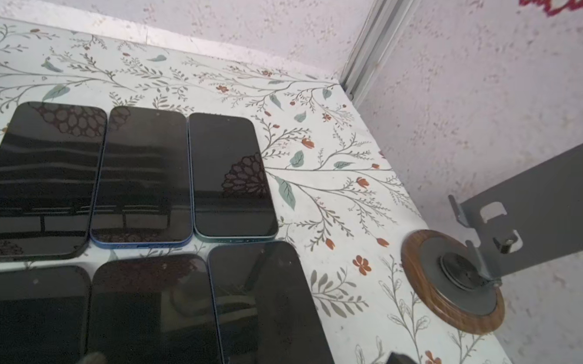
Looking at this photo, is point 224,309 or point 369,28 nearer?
point 224,309

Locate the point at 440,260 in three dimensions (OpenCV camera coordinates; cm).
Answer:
(13.0, 6.7, 28.1)

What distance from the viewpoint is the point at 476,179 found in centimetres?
36.1

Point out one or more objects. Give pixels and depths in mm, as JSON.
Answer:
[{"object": "wood-based stand", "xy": [451, 281], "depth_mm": 268}]

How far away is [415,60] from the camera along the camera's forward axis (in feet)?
1.474

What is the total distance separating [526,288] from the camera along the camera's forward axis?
30.4 cm

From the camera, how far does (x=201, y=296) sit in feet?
0.588

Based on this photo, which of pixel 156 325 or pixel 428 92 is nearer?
pixel 156 325

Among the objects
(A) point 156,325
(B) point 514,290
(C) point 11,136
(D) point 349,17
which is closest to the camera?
(A) point 156,325

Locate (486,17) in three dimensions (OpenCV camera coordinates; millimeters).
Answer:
(209, -167, 370)

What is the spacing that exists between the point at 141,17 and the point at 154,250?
1.160 feet

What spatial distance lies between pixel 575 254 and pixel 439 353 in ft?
0.493

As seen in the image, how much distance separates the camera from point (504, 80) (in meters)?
0.347

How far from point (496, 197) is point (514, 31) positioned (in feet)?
0.622

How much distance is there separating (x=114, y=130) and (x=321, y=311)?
8.93 inches

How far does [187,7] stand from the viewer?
412mm

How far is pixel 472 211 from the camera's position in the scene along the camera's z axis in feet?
0.855

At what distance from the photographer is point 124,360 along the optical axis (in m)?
0.141
